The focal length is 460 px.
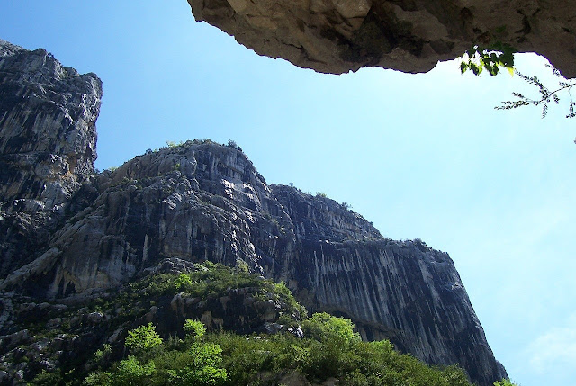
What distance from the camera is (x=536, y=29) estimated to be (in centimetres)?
587

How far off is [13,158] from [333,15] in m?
72.9

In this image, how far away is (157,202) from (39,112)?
27.0m

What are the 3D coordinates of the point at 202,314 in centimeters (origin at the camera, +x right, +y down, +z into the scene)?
(-852, 1217, 4603)

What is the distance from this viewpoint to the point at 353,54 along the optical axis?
6.86 m

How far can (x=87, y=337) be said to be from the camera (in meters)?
45.2

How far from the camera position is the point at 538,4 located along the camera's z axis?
572 cm

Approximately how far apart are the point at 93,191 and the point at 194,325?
4094 cm

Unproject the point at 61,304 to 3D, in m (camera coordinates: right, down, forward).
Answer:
(-25.30, 12.48, 51.38)

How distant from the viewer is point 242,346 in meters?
33.2

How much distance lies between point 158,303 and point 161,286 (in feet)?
11.4

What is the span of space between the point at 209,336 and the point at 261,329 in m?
5.84

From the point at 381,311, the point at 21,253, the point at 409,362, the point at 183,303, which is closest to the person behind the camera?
the point at 409,362

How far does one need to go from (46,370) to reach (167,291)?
43.3 ft

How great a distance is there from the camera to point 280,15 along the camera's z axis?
665cm

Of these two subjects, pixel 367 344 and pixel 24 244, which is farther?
pixel 24 244

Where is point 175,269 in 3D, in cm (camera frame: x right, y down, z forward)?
(-1395, 945, 5678)

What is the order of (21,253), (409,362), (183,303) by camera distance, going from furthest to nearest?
(21,253) > (183,303) > (409,362)

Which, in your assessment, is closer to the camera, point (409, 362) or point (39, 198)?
point (409, 362)

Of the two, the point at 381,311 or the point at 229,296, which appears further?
the point at 381,311

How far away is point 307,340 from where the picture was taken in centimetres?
3672

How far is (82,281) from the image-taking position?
5456 cm

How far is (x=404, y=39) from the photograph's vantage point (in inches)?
261
